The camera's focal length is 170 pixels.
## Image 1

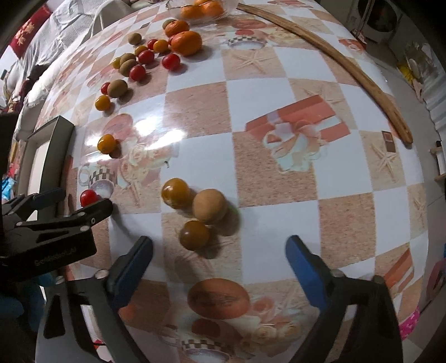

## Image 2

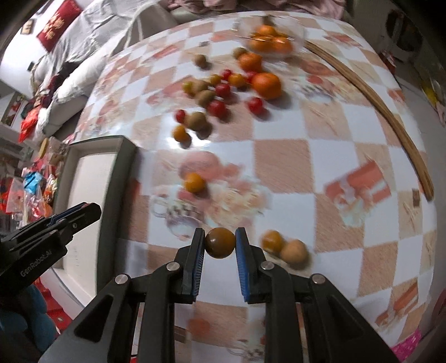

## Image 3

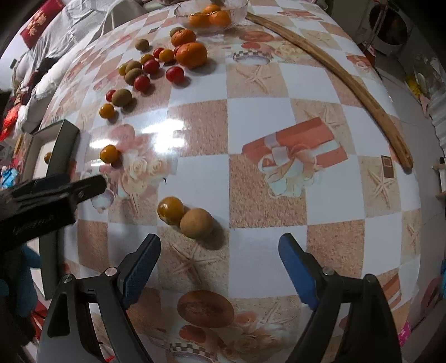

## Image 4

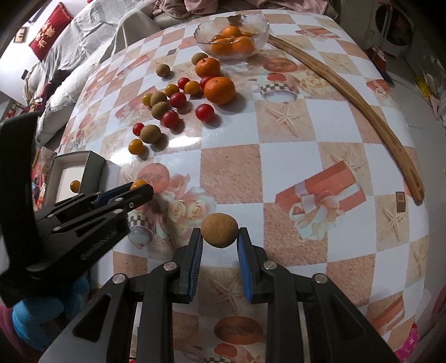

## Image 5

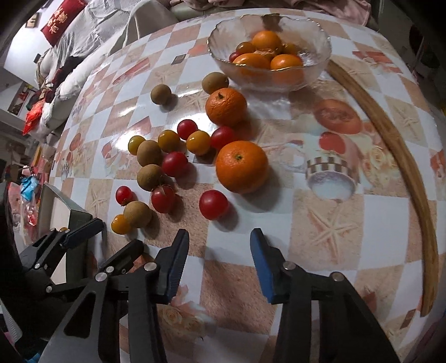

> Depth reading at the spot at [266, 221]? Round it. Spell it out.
thirteen centimetres
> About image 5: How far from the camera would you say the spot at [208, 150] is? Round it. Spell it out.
fourteen centimetres
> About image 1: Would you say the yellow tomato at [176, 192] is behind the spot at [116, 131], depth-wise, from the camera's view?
nope
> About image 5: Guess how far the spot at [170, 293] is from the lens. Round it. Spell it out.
seven centimetres
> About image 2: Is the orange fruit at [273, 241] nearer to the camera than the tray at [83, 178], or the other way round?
the orange fruit
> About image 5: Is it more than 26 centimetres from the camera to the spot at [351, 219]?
nope
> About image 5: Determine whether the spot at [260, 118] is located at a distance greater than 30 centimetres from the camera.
nope
